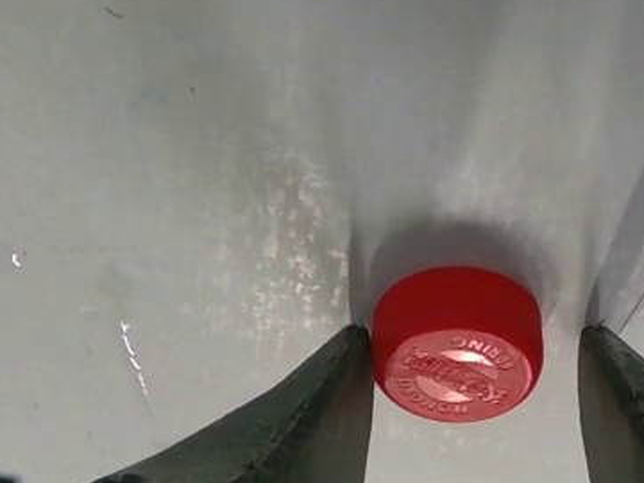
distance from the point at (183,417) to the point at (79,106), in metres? 0.078 metres.
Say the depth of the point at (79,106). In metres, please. 0.127 metres.
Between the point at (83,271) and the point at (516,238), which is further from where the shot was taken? The point at (83,271).
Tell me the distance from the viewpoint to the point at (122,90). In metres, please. 0.124 metres.
